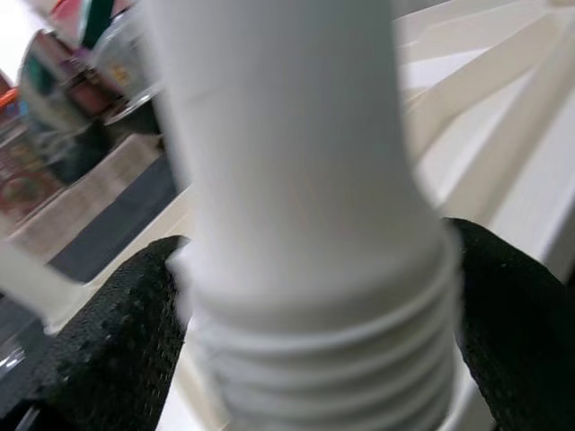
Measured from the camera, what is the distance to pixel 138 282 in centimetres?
7.2

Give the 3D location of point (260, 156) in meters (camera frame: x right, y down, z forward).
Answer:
(-0.004, -0.009, 0.057)

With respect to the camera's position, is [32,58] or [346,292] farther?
[32,58]

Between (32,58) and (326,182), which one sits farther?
(32,58)

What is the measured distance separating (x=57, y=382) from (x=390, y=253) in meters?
0.054

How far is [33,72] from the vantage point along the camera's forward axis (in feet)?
2.976

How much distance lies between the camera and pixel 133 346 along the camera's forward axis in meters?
0.063

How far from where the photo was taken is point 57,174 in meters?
0.948

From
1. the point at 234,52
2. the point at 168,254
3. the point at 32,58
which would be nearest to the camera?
the point at 234,52

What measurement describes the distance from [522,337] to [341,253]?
0.120 ft

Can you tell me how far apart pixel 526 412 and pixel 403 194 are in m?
0.042

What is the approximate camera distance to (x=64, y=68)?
94.9 cm

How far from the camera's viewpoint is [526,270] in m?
0.067

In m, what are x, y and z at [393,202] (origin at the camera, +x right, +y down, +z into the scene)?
(0.017, -0.002, 0.059)

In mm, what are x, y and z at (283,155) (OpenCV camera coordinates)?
(-1, -9, 55)

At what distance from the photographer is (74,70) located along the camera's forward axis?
965 mm

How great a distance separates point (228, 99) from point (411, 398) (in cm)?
5.7

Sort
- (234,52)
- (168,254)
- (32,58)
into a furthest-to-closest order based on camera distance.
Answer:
1. (32,58)
2. (168,254)
3. (234,52)

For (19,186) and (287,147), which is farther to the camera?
(19,186)

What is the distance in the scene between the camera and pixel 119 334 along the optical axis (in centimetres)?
6.2

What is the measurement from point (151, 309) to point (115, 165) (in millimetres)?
1064

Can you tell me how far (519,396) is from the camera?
62 mm
